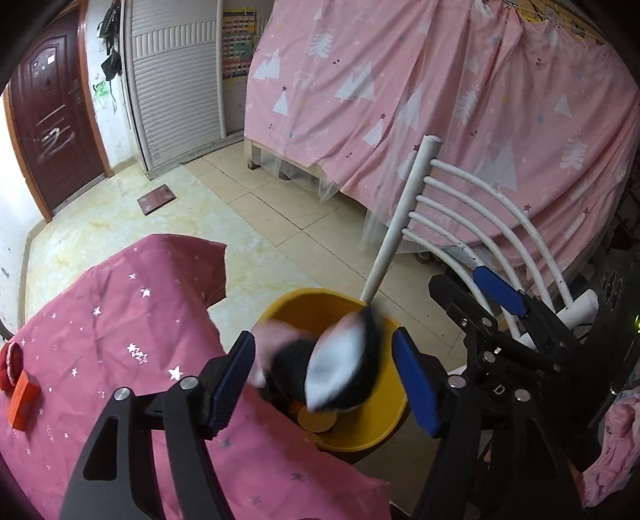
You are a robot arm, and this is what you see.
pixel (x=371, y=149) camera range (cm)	101.0
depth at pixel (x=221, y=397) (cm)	7.2
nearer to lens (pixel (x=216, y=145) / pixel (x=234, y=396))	pixel (x=234, y=396)
